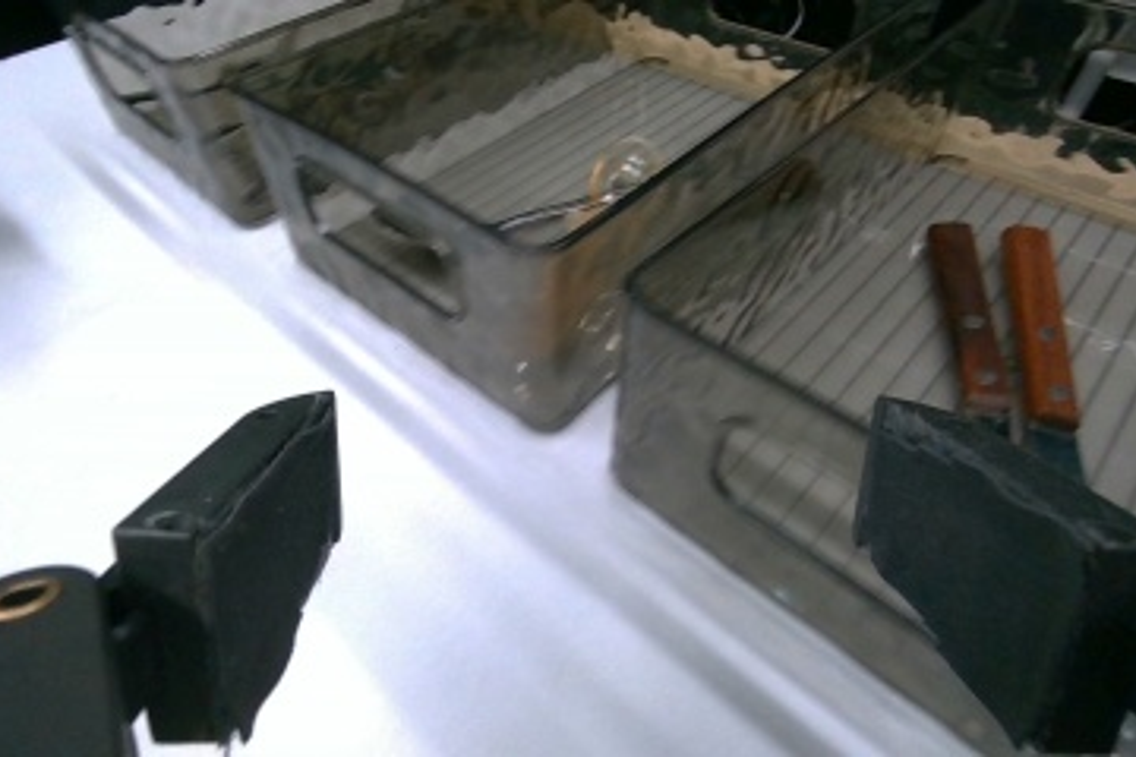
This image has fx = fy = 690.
Q1. check: width of the brown wooden handle located at (1030, 253) < 3cm? True or false?
A1. true

Q2. how far away is the brown wooden handle located at (1030, 253) from the camera in this shot
Tell me briefly.
A2. Around 25.3cm.

Q3. Straight-line distance, the brown wooden handle located at (1030, 253) to the brown riveted handle located at (954, 263)? Tell me briefly.
A3. About 2.7cm, straight-line.

